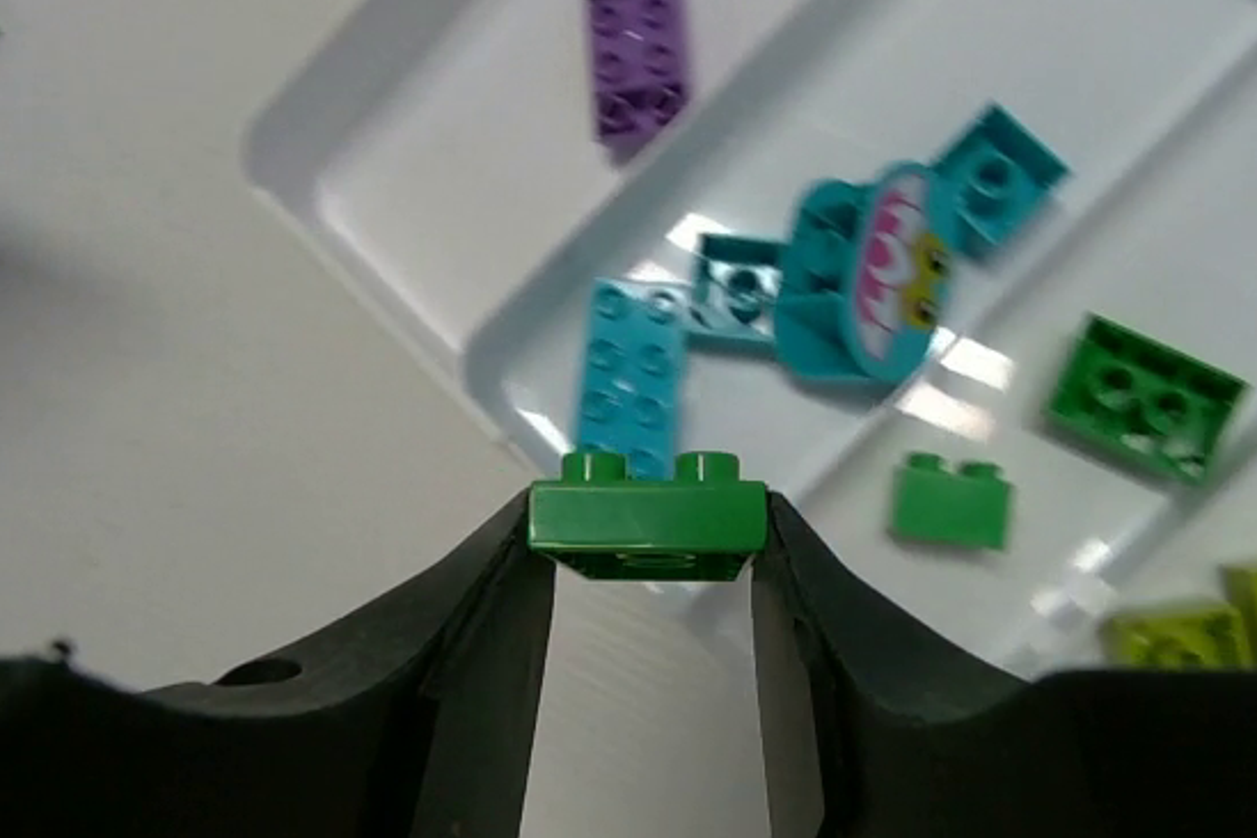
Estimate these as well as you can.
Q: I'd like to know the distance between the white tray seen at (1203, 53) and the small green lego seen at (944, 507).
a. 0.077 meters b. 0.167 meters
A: b
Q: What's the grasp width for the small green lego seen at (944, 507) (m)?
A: 0.021 meters
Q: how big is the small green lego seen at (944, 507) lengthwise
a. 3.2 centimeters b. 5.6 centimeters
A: a
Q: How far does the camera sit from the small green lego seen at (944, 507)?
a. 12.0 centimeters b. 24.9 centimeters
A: b
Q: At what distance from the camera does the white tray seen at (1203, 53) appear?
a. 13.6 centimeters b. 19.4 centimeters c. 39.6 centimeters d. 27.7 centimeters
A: d
